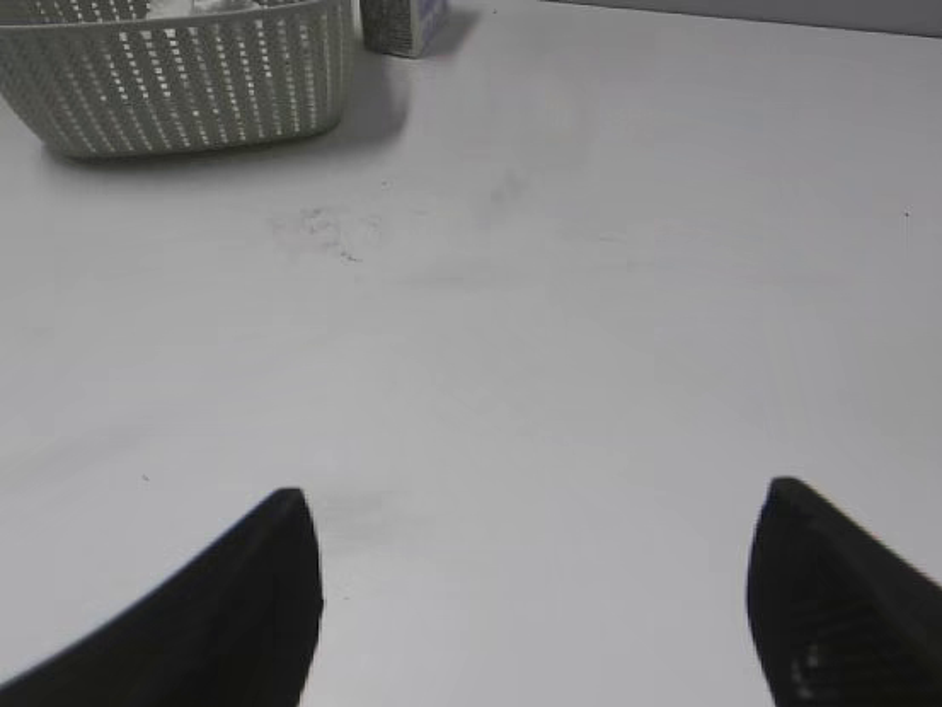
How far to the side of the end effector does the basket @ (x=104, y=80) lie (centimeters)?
22.5 centimeters left.
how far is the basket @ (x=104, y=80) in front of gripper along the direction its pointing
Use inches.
Around 15.0 inches forward.
